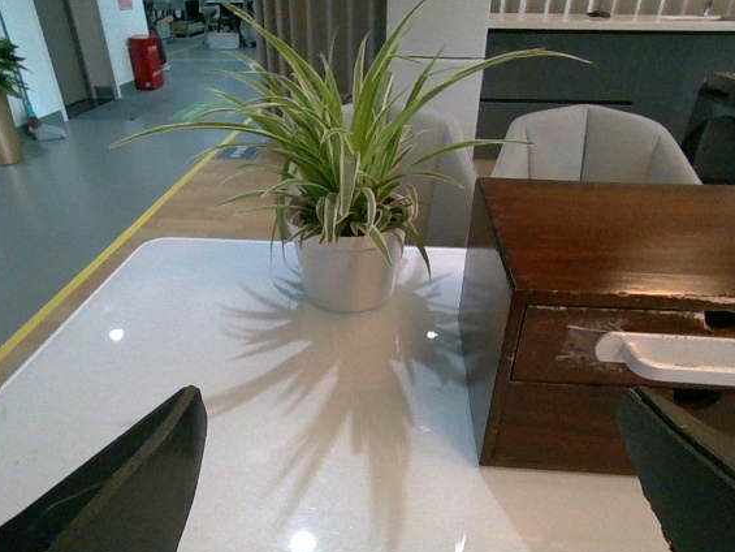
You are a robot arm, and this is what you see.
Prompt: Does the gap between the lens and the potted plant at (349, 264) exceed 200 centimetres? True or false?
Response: false

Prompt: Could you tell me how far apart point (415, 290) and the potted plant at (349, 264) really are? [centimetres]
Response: 15.9 centimetres

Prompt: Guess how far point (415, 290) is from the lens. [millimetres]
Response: 803 millimetres

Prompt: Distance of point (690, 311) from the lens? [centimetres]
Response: 40.3 centimetres

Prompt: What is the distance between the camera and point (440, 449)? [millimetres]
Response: 526 millimetres

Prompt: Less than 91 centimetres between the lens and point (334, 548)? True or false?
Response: true

